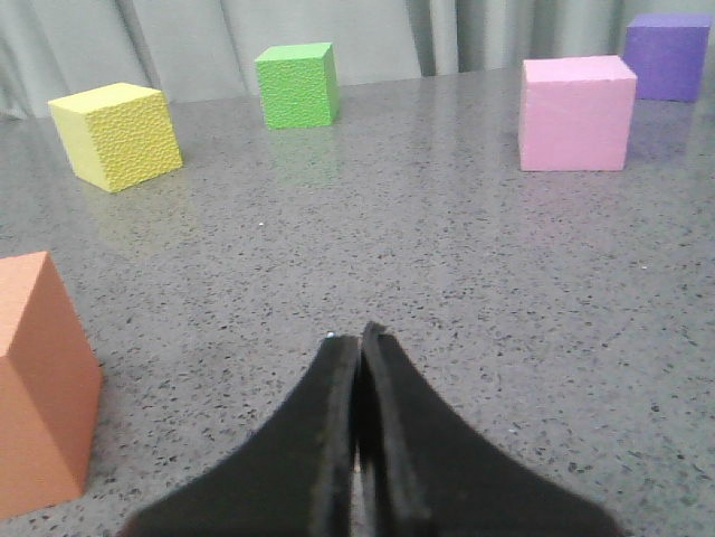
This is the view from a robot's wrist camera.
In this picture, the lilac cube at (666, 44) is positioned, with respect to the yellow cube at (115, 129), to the right.
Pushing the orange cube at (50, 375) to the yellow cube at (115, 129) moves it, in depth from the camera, farther
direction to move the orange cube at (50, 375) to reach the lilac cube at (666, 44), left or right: right
